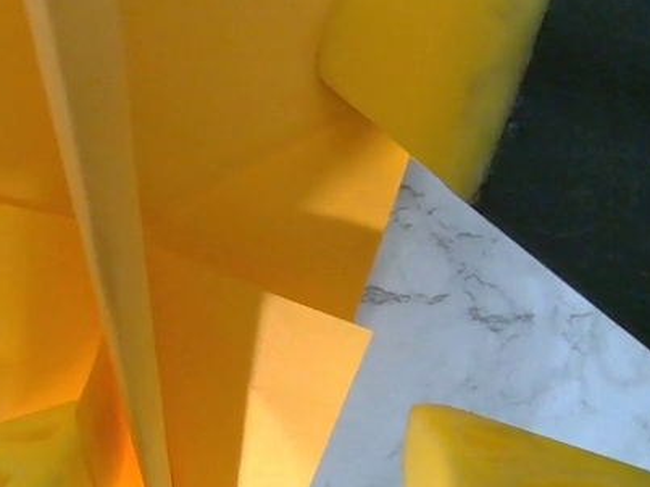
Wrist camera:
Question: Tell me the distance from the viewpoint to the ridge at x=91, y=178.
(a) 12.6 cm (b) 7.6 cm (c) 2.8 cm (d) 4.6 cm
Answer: b

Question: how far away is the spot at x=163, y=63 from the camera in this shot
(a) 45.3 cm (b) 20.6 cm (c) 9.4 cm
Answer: c

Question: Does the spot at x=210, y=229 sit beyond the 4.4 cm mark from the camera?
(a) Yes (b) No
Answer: a

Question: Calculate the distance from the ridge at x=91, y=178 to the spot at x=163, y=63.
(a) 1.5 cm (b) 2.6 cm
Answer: b

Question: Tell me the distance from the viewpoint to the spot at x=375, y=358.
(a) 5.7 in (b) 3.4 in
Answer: a

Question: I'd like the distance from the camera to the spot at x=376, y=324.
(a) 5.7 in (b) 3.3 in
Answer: a

